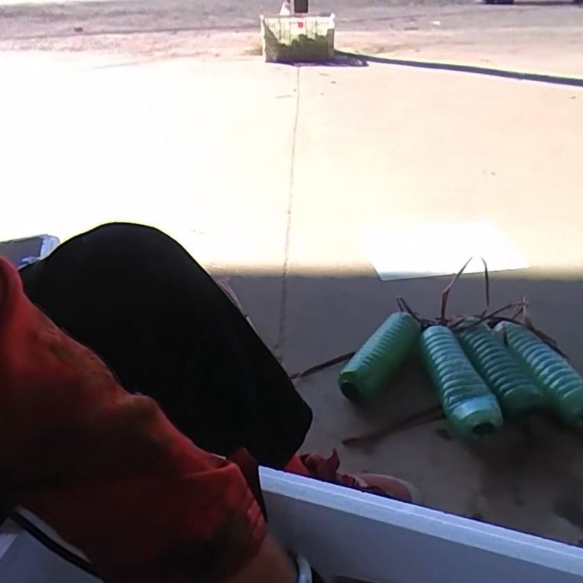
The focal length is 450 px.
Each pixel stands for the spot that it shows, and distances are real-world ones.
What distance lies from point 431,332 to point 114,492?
0.701 meters

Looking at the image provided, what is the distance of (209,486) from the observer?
0.254 metres

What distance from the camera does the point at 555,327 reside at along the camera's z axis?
3.350 ft

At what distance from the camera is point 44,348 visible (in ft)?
0.694

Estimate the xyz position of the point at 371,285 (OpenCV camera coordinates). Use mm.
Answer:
(190, -14, 1065)

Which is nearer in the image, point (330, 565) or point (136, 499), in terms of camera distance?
point (136, 499)

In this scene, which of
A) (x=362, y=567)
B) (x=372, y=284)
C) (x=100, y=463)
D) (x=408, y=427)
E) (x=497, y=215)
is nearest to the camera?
(x=100, y=463)

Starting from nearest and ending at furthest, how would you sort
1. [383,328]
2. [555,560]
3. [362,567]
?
[555,560], [362,567], [383,328]

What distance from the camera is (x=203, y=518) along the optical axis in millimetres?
248

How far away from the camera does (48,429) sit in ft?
0.674

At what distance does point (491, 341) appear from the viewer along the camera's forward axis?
0.813 metres

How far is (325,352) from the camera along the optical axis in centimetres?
88.7

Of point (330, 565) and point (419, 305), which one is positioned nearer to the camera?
point (330, 565)

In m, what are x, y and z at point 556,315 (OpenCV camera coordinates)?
(0.615, 0.056, 1.040)

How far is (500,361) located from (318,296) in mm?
409

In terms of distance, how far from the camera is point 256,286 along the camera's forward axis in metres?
1.088

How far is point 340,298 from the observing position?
1027 mm

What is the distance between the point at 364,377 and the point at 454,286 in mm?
418

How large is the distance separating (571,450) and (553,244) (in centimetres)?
77.4

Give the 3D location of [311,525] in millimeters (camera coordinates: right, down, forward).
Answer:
(14, 164, 315)

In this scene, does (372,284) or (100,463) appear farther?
(372,284)

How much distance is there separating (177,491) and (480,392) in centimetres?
60.0

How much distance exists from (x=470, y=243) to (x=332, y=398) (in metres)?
1.028
